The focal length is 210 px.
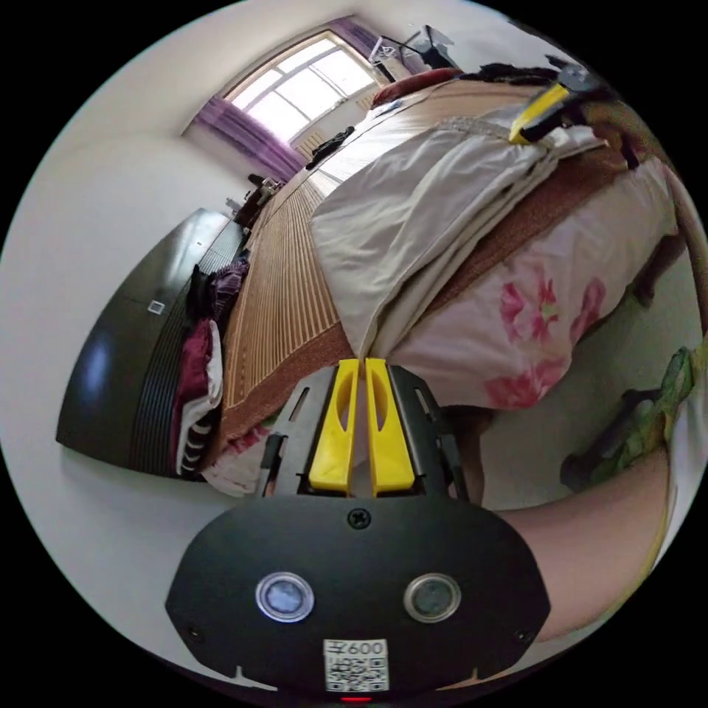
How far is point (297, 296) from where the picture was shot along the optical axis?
483mm

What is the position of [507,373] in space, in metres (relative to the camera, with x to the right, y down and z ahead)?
(0.210, 0.017, 0.251)

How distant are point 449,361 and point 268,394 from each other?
34.9 cm

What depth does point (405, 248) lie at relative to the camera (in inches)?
10.83

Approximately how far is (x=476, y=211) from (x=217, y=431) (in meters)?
0.82

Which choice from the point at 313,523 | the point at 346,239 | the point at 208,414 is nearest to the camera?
the point at 313,523

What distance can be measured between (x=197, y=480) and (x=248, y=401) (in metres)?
0.80

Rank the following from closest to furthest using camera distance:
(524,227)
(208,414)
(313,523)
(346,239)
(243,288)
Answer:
(313,523)
(524,227)
(346,239)
(208,414)
(243,288)

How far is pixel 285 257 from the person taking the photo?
2.180 feet

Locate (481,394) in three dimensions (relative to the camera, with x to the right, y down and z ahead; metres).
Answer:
(0.196, 0.052, 0.294)

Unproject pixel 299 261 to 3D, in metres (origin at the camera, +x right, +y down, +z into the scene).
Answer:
(-0.175, -0.299, 0.569)

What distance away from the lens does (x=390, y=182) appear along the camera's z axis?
1.193 ft

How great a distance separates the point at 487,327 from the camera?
9.36 inches

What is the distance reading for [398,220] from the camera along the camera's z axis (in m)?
0.31

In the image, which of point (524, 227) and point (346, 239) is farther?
point (346, 239)

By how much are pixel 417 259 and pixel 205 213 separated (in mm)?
3440

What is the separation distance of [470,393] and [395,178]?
1.535 feet

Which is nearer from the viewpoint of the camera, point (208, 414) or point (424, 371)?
point (424, 371)

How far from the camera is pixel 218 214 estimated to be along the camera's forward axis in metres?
2.22

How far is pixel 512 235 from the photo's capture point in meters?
0.20

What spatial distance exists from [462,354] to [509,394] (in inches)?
4.76

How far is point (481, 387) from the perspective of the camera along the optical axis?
0.28 m

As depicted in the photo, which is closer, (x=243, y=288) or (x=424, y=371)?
(x=424, y=371)
